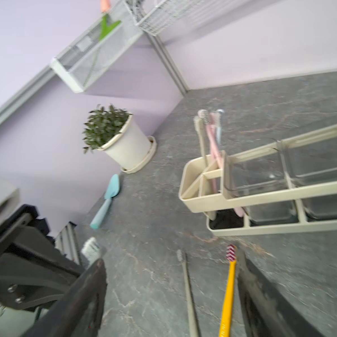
Question: How far do the arm's fingertips sit from the holder at pixel (279, 198)?
(A) 18.8 centimeters
(B) 39.0 centimeters
Answer: (A) 18.8 centimeters

